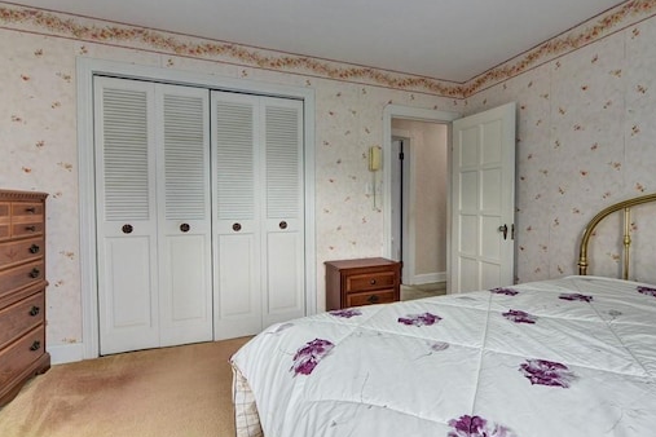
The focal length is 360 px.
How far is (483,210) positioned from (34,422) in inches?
126

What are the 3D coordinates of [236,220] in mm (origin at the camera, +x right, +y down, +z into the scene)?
(-716, 12, 2979)

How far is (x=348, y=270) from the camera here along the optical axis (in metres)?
2.87

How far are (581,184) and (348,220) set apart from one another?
183 cm

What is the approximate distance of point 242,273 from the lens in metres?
3.03

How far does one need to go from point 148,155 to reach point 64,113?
0.54m

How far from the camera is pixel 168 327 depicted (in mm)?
2869

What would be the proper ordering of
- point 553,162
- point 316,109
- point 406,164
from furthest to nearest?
point 406,164 > point 316,109 > point 553,162

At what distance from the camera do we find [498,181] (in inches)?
113

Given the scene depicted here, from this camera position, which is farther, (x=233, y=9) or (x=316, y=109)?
(x=316, y=109)

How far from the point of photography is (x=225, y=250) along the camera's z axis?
296 centimetres

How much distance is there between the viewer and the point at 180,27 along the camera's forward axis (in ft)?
8.66

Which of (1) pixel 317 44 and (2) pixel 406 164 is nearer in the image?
(1) pixel 317 44

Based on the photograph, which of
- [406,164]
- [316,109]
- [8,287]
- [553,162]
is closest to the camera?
[8,287]

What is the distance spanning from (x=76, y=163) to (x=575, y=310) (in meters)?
3.02

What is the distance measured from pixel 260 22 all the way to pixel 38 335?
245 cm

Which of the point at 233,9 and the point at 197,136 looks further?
the point at 197,136

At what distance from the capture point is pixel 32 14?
8.13 feet

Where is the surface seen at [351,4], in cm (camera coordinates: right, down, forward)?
(15, -133, 221)

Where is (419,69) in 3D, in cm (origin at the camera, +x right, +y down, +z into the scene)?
(85, -137, 322)

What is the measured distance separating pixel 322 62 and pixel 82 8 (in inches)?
65.2

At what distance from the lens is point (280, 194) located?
10.1 feet

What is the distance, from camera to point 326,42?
9.05 ft
